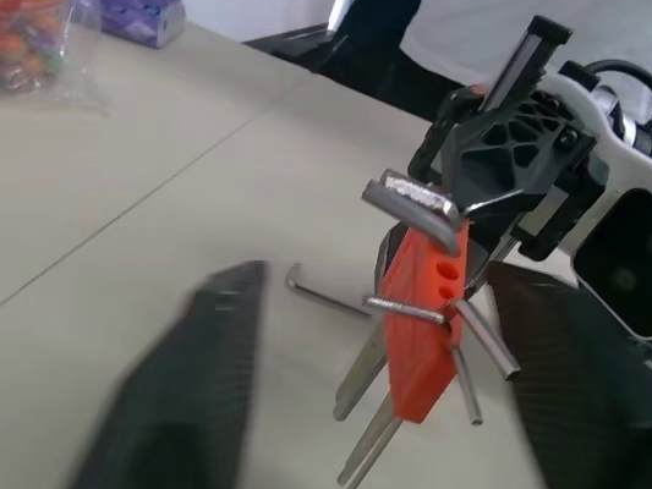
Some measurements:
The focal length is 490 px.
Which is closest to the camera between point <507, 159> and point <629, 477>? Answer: point <629, 477>
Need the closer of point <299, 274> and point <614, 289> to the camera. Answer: point <614, 289>
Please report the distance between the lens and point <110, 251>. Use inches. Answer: 12.1
